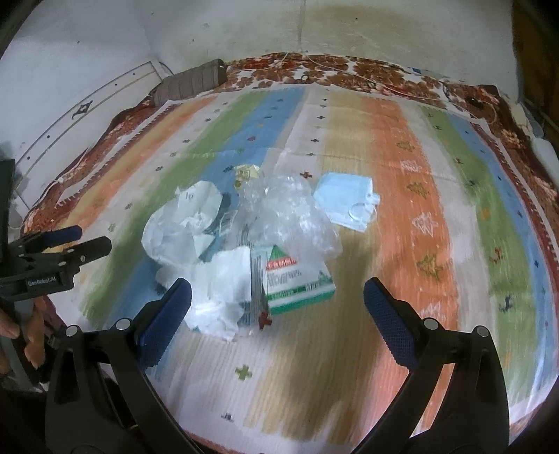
Work out how far the spot at (387, 278) is from the camera's viewpoint.
Answer: 8.6 in
Find the distance between the spot at (372, 360) and the spot at (126, 290).
Answer: 12.7 in
Which is closer to the camera if you compare the spot at (126, 290) and the spot at (372, 360)?
Answer: The spot at (372, 360)
depth from camera for the spot at (163, 195)
Answer: 14.4 in
Depth of the spot at (359, 210) from the viewer?
Answer: 10.5 in
Work out how far the spot at (430, 274) is from the camera's viewpoint.
Answer: 8.3 in
Where along the depth axis is the spot at (200, 240), counting from the camera?
Answer: 10.3 in
